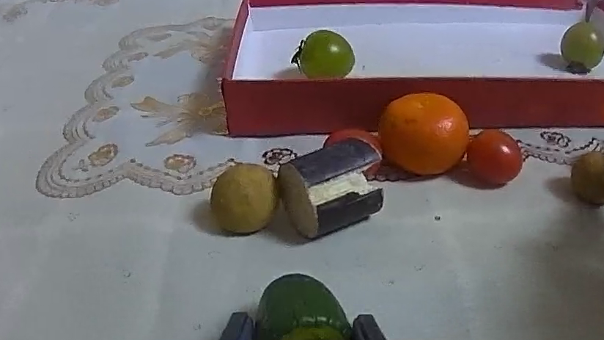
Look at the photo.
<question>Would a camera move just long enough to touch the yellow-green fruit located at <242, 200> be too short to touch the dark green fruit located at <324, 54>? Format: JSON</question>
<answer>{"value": "yes"}</answer>
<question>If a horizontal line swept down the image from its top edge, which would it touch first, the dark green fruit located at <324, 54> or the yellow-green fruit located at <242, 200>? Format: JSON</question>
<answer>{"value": "the dark green fruit"}</answer>
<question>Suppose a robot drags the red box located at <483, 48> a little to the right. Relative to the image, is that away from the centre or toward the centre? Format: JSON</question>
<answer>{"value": "away from the centre"}</answer>
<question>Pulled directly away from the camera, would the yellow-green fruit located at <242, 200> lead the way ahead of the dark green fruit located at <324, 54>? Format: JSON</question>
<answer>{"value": "no"}</answer>
